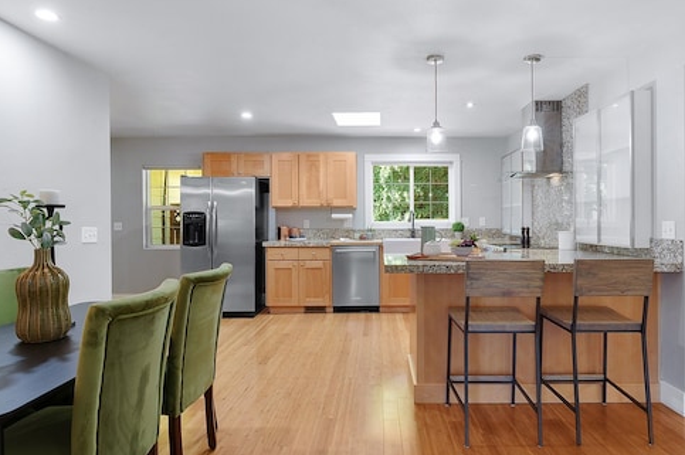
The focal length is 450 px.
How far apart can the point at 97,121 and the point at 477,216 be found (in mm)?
4683

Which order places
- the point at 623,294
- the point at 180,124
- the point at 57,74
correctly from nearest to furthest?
the point at 623,294 < the point at 57,74 < the point at 180,124

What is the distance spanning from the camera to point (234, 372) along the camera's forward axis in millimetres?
3595

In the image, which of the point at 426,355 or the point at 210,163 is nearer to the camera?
the point at 426,355

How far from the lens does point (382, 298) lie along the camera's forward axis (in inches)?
225

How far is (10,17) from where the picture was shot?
9.28 feet

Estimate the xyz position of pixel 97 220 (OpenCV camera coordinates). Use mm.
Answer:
(-1910, -57, 3708)

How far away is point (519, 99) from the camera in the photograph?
172 inches

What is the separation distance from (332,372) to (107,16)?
2.81 metres

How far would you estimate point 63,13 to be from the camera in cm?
275

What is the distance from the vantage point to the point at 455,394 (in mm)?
2649

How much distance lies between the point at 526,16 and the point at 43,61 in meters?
3.17

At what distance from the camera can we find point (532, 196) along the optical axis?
16.8 ft

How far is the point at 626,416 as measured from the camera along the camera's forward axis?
8.49ft

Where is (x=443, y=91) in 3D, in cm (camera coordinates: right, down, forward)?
(95, -127, 412)

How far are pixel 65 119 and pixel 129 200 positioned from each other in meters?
3.41

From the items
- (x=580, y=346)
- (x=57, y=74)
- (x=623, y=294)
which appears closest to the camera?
(x=623, y=294)

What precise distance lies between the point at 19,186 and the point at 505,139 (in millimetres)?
5479

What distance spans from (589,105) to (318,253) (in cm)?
347

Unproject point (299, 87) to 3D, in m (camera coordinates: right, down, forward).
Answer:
(-0.37, -1.26, 4.07)

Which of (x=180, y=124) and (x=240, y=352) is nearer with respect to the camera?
(x=240, y=352)

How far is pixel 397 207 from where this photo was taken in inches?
253
